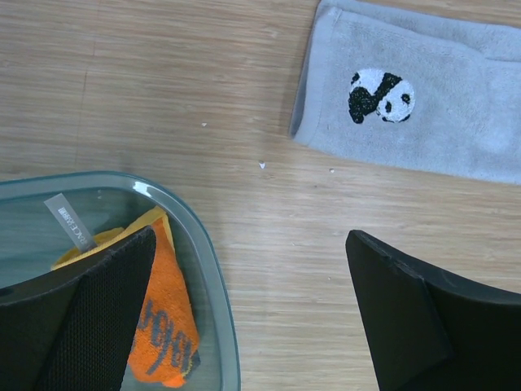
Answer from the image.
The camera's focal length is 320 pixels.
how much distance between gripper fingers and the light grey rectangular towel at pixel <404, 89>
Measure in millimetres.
The fingertips are 222 millimetres from the light grey rectangular towel at pixel <404, 89>.

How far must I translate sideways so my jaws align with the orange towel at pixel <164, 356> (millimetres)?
Estimate: 76 millimetres to the left.

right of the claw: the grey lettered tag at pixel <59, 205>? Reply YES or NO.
NO.

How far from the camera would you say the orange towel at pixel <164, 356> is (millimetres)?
It's roughly 259 millimetres from the lens.

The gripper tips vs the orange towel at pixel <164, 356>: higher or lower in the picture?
The gripper tips are higher in the picture.

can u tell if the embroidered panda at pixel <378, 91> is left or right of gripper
My answer: right.

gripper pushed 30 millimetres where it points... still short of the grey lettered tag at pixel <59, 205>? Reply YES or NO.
YES.

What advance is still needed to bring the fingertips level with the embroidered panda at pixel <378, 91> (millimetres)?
Something like 173 millimetres.

